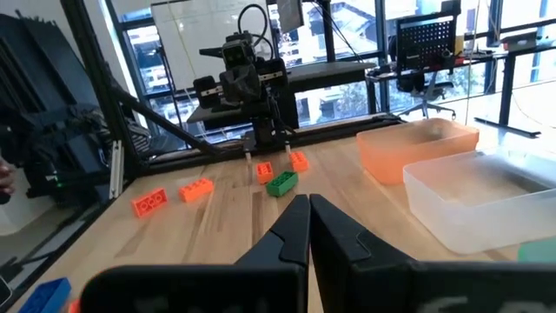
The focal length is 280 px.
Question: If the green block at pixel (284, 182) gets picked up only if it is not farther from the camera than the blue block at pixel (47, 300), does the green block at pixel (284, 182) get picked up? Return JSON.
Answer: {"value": "no"}

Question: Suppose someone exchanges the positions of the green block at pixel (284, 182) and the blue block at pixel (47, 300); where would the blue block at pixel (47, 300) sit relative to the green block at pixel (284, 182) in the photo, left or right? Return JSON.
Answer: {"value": "right"}

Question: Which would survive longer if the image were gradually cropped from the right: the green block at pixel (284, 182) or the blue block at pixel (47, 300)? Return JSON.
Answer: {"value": "the blue block"}

